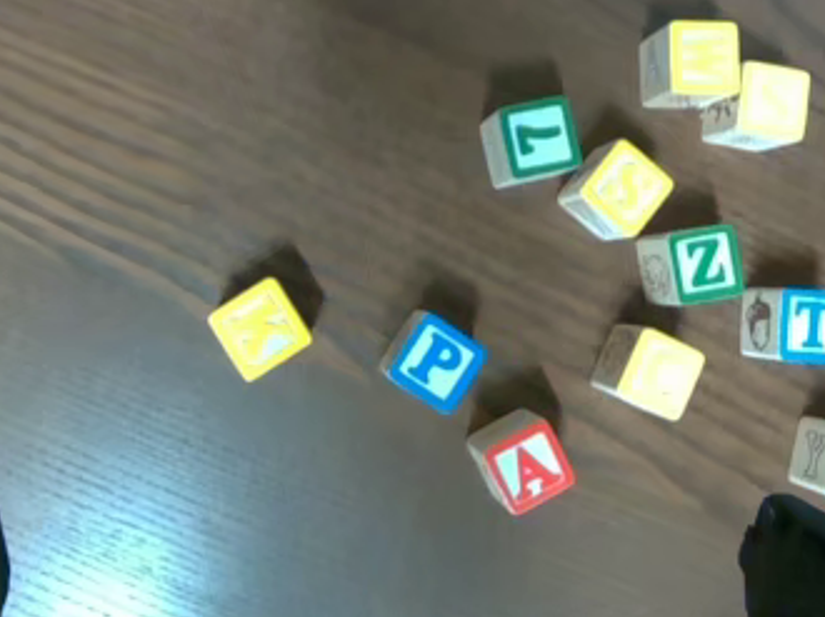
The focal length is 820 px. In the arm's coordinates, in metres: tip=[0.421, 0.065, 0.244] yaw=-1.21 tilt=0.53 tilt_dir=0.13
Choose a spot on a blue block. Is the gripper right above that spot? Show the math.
Blue block: at (438, 363)
Spot straight below the gripper: (287, 372)
Offset right in the image ≈ 0.058 m
Offset up in the image ≈ 0.006 m
Image right, in the arm's axes = (cos(yaw), sin(yaw)) = (cos(-1.21), sin(-1.21)) = (0.353, -0.936)
Image up, in the arm's axes = (-sin(yaw), cos(yaw)) = (0.936, 0.353)
Move = offset right × image right + offset up × image up = 0.058 × (0.353, -0.936) + 0.006 × (0.936, 0.353) = (0.026, -0.052) m
Goal = tip + move = (0.421, 0.065) + (0.026, -0.052) = (0.447, 0.013) m
Length of the move = √(0.026² + (-0.052)²) = 0.058 m
Lined up (within 0.02 m)? 0.058 ≥ 0.02, so no
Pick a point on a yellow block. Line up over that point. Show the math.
Yellow block: at (258, 328)
Spot straight below the gripper: (287, 372)
Offset right in the image ≈ -0.013 m
Offset up in the image ≈ 0.020 m
Image right, in the arm's axes = (cos(yaw), sin(yaw)) = (cos(-1.21), sin(-1.21)) = (0.353, -0.936)
Image up, in the arm's axes = (-sin(yaw), cos(yaw)) = (0.936, 0.353)
Move = offset right × image right + offset up × image up = -0.013 × (0.353, -0.936) + 0.020 × (0.936, 0.353) = (0.014, 0.019) m
Goal = tip + move = (0.421, 0.065) + (0.014, 0.019) = (0.435, 0.084) m
Length of the move = √(0.014² + 0.019²) = 0.024 m
Already lined up (within 0.02 m)? 0.024 ≥ 0.02, so no
